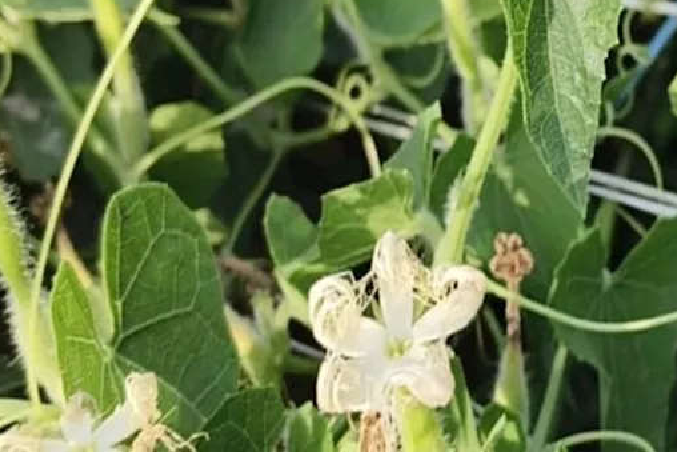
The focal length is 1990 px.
I need the width of the white flower located at (393, 338). Use metres.
=> 0.038 m
how far away is the green leaf located at (563, 38) from the camera in this shot
Use metres.
=> 0.423 m
How far apart are the green leaf located at (563, 38) and the white flower located at (393, 338) in real space, point to point (metres)?
=> 0.072 m
Compute the depth of the white flower located at (393, 338) in camera coordinates. Use metres.
=> 0.401 m
